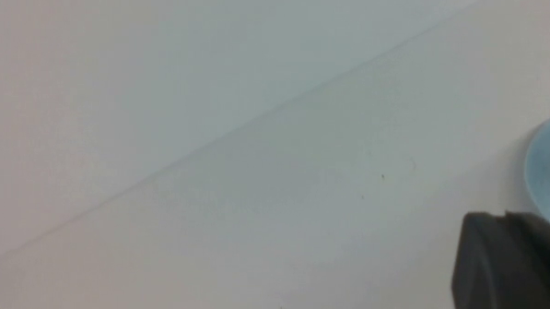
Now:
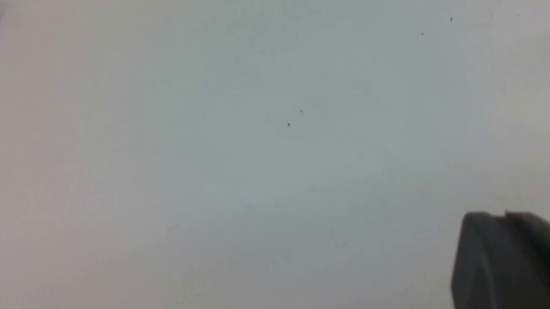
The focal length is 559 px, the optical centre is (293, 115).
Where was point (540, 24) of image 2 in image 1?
[465, 166]
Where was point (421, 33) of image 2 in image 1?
[371, 200]
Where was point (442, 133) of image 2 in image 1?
[416, 304]
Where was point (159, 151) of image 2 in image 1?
out of view
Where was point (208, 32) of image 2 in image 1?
[186, 248]
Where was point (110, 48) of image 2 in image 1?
[100, 290]
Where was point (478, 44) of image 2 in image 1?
[421, 201]
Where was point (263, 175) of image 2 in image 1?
out of view
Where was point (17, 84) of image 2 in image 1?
out of view
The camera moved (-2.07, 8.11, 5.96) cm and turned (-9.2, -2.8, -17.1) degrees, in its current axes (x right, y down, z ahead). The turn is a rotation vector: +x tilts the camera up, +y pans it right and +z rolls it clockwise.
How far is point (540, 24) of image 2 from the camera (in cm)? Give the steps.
In image 1: (465, 166)
Lens distortion: small
With the camera's turn undone = (465, 166) rotated by (9.2, 2.8, 17.1) degrees = (484, 130)
Shift in y = 130 − 24 = 106 px
Pixels from centre = 130 − 115 = 15 px
Depth = (focal length × move down − pixels from centre × move ahead) ÷ shift = (559 × 8.11 − 15 × 5.96) ÷ 106 = (4533.49 − 89.4) ÷ 106 = 4444.09 ÷ 106 = 41.9 cm
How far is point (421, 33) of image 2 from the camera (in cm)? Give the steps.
In image 1: (371, 200)
Lens distortion: small
With the camera's turn undone = (371, 200) rotated by (9.2, 2.8, 17.1) degrees = (382, 134)
Shift in y = 134 − 33 = 101 px
Pixels from centre = 134 − 115 = 19 px
Depth = (focal length × move down − pixels from centre × move ahead) ÷ shift = (559 × 8.11 − 19 × 5.96) ÷ 101 = (4533.49 − 113.24) ÷ 101 = 4420.25 ÷ 101 = 43.8 cm
